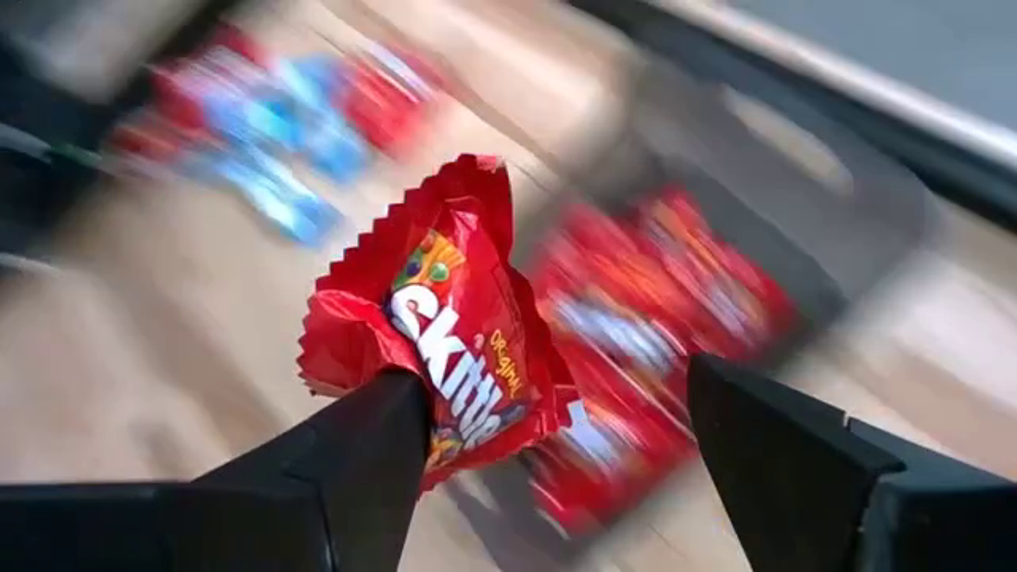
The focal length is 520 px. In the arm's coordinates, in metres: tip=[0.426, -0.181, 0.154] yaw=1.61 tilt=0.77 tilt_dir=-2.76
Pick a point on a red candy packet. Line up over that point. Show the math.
Red candy packet: pixel (453, 343)
Where the gripper would land: (641, 432)
Gap right in the picture ~ -0.019 m
Gap up in the picture ~ 0.004 m
Picture right, in the arm's axes = (cos(yaw), sin(yaw)) = (cos(1.61), sin(1.61)) = (-0.039, 0.999)
Picture up, in the arm's axes = (-sin(yaw), cos(yaw)) = (-0.999, -0.039)
Move = gap right * picture right + gap up * picture up = -0.019 * (-0.039, 0.999) + 0.004 * (-0.999, -0.039) = (-0.003, -0.019) m
New position = tip + move = (0.426, -0.181) + (-0.003, -0.019) = (0.423, -0.200) m
Length of the move = sqrt((-0.003)**2 + (-0.019)**2) = 0.019 m
Lined up before moving (within 0.02 m)? 0.019 < 0.02, so yes
